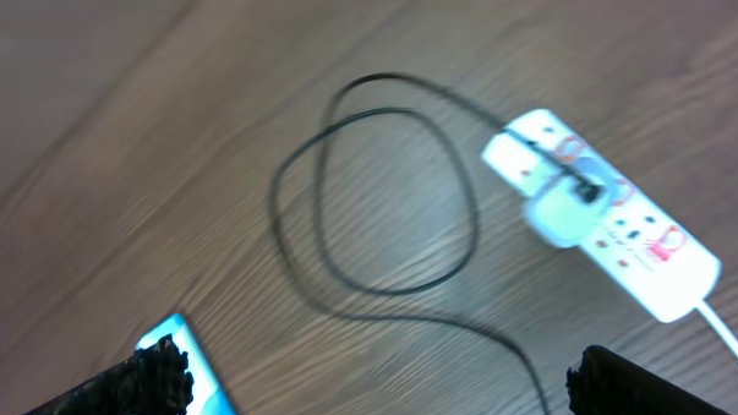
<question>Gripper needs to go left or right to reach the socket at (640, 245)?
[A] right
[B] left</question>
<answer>A</answer>
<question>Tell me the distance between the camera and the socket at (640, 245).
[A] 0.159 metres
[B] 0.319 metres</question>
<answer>B</answer>
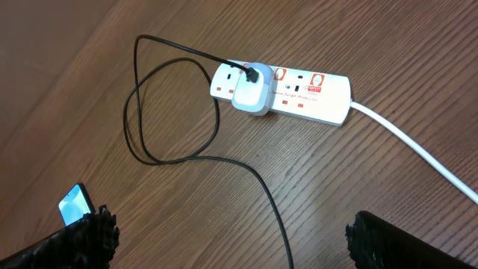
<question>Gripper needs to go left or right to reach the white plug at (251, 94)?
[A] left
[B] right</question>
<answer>B</answer>
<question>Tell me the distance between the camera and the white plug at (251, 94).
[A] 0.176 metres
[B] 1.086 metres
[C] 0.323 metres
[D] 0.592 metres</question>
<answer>C</answer>
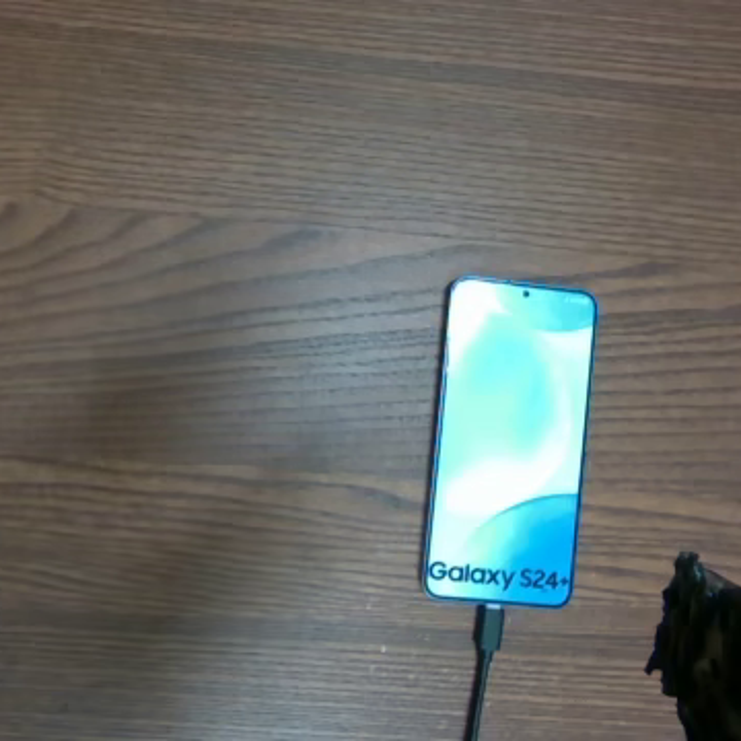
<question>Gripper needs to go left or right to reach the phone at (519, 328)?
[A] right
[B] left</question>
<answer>A</answer>
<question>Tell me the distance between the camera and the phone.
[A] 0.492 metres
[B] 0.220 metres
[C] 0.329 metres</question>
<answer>C</answer>
